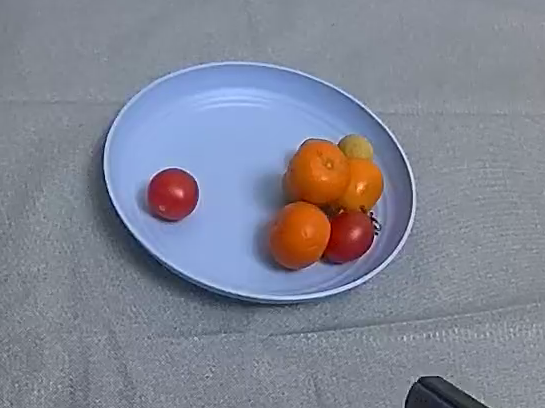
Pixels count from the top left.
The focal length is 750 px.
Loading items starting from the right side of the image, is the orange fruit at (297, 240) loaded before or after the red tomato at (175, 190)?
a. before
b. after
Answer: a
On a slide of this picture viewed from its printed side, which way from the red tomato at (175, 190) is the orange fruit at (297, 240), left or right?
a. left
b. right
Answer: b
